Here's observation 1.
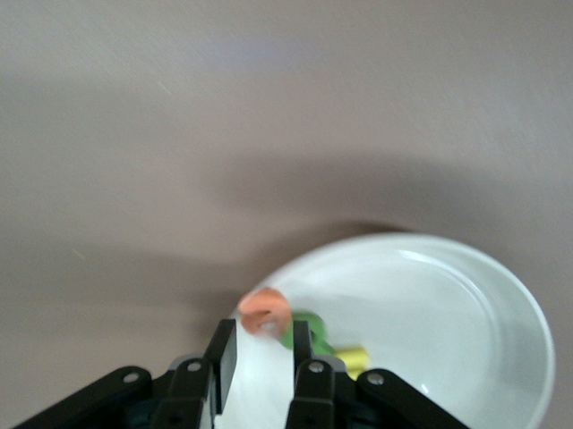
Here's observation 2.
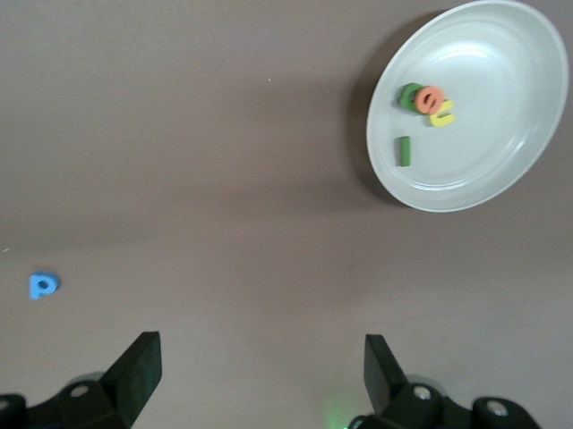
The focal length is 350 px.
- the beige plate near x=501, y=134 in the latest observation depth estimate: 14.3 inches
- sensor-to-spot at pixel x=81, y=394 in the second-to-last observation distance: 4.0 inches
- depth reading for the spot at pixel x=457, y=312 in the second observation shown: 19.0 inches
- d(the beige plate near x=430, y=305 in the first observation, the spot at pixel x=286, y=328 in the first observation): 3.8 inches
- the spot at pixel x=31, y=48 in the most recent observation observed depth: 11.1 inches
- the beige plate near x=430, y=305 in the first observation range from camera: 8.1 inches
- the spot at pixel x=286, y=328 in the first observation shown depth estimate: 6.3 inches
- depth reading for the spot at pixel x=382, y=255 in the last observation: 16.6 inches
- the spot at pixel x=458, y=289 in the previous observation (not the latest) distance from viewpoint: 7.9 inches
